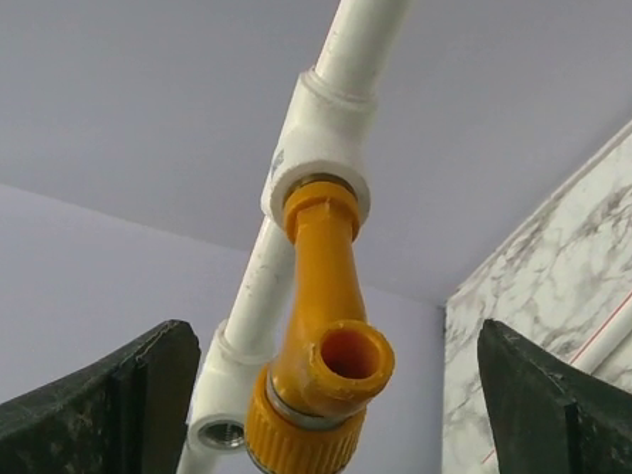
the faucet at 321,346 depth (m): 0.135
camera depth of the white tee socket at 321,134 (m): 0.201
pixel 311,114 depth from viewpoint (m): 0.202
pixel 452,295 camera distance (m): 0.973
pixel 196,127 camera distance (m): 0.755
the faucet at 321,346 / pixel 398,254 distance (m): 0.803
